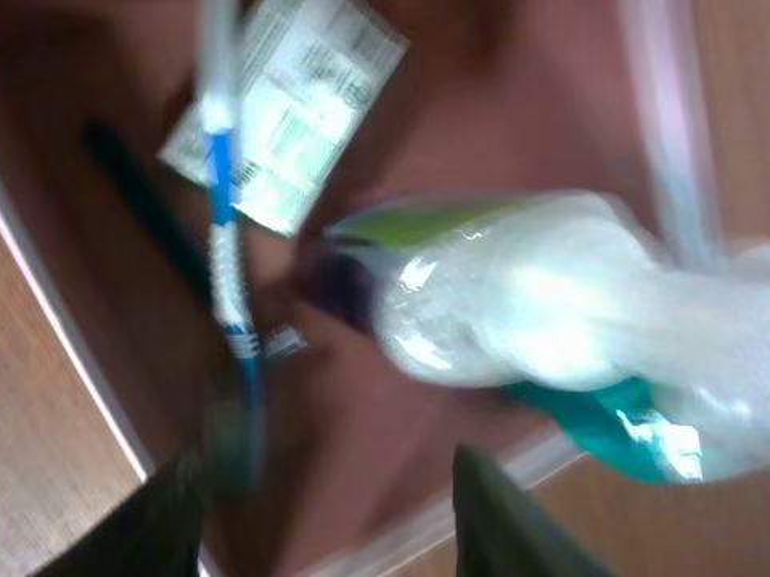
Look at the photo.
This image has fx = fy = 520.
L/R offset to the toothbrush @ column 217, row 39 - 3.7 cm left
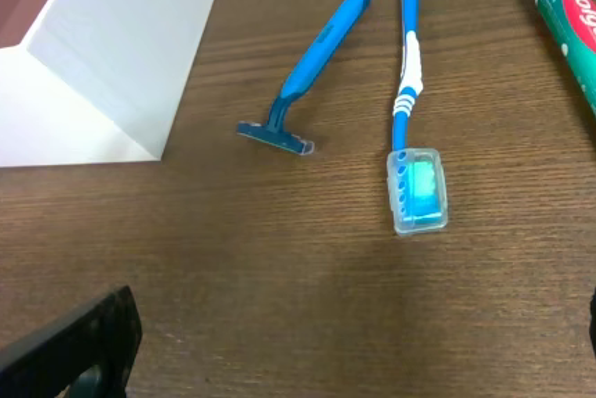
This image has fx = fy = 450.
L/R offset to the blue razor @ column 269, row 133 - 4.4 cm left
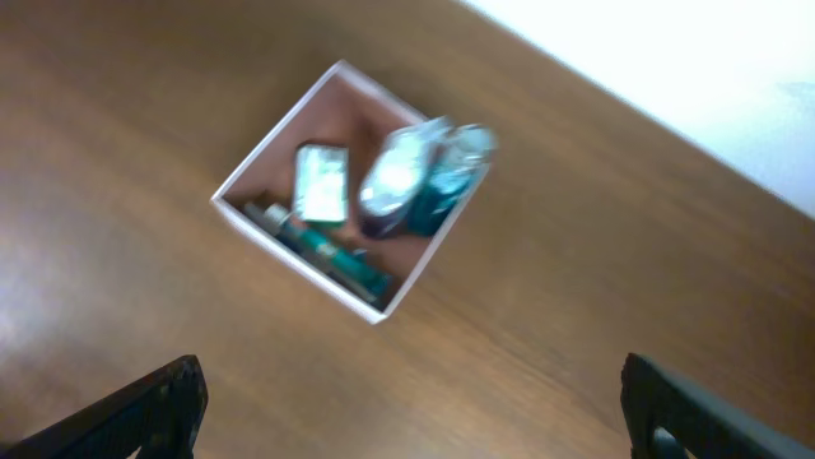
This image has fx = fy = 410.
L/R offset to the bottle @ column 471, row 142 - 5.3 cm right
